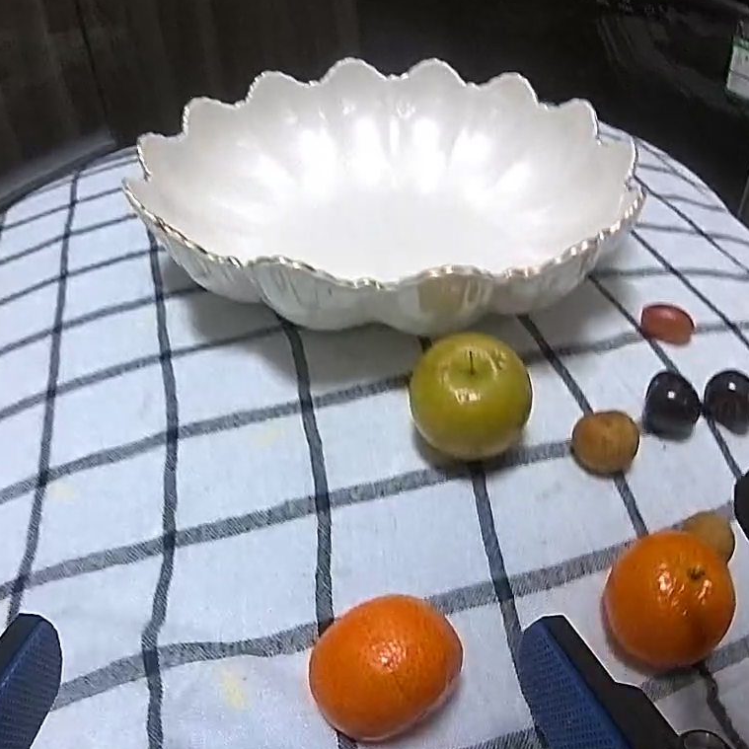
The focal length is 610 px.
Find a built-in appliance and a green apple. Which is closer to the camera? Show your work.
Built-in appliance: at (648, 15), depth ≈ 41.5 cm
Green apple: at (473, 381), depth ≈ 21.0 cm
Compare the depths: 21.0 < 41.5
Answer: green apple
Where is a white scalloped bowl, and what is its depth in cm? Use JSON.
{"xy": [418, 202], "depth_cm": 35.8}
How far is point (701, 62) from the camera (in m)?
0.406
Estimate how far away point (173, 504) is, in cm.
23.8
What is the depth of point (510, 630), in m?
0.188
